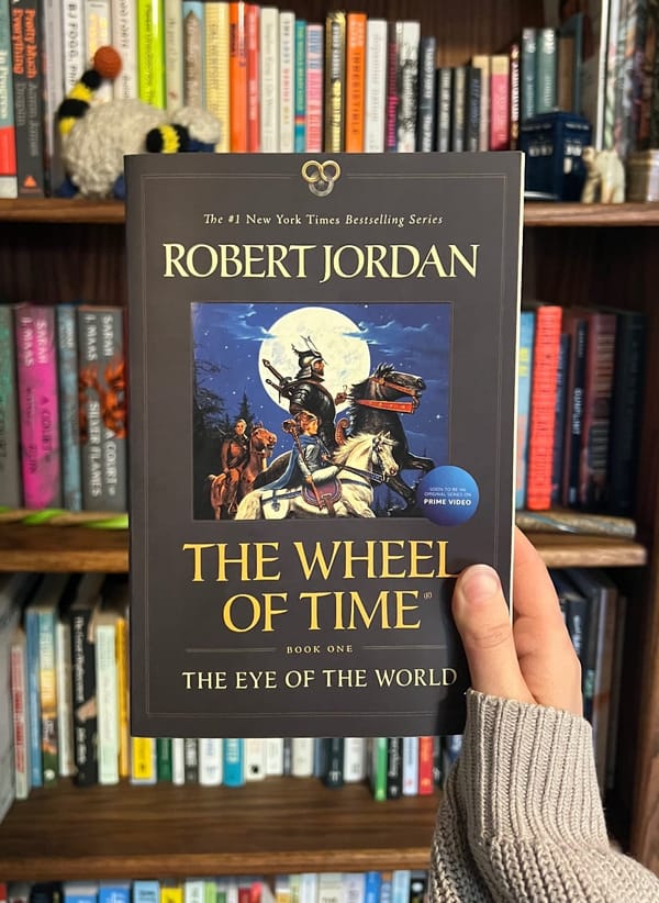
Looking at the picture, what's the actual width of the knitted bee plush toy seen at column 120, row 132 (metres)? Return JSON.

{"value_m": 0.16}

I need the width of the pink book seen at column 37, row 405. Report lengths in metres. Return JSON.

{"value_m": 0.04}

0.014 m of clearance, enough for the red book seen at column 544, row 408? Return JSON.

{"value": false}

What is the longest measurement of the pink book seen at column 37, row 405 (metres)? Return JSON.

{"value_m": 0.21}

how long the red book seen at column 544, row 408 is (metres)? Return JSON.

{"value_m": 0.21}

